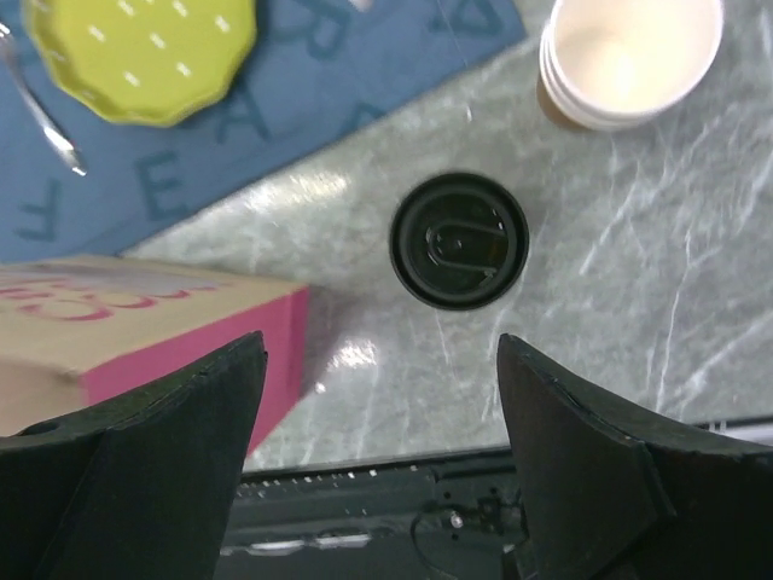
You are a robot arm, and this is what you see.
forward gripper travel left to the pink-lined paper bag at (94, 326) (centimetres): 3.0
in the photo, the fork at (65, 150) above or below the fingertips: above
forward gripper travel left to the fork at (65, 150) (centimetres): 27.8
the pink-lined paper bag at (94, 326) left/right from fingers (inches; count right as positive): -4.7
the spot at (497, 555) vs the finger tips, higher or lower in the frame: lower
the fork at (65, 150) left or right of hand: left
